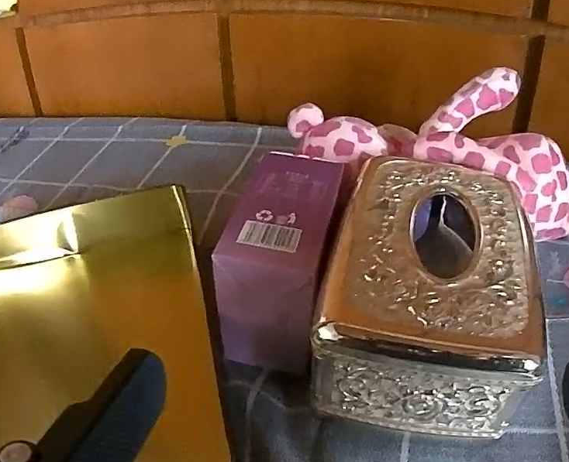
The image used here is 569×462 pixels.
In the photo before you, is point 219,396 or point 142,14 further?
point 142,14

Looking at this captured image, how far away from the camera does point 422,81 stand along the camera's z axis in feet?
1.78

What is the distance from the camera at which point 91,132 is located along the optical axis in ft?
2.11

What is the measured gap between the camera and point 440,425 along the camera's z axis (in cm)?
24.1

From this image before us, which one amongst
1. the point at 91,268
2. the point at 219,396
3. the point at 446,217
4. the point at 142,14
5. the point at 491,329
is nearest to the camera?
the point at 491,329

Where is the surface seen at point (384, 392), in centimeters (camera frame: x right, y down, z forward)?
(5.0, 8.5, 23.6)

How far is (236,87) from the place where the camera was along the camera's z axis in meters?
0.62

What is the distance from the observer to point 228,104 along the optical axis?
0.65 metres

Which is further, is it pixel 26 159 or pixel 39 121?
pixel 39 121

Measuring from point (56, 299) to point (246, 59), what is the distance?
1.247 ft

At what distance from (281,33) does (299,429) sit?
461mm

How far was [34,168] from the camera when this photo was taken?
583mm

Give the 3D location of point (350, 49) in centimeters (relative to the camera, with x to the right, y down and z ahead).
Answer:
(7.6, -22.1, 54.6)

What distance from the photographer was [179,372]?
12.95 inches

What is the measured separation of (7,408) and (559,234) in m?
0.47

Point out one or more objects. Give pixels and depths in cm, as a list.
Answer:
- pink spotted plush toy (445, 153): 33.8 cm
- purple carton (279, 260): 26.4 cm
- open gold tray (50, 337): 36.0 cm
- ornate silver tissue box (430, 300): 22.6 cm

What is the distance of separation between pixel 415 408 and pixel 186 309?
0.676ft

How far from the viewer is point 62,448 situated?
7.5 cm
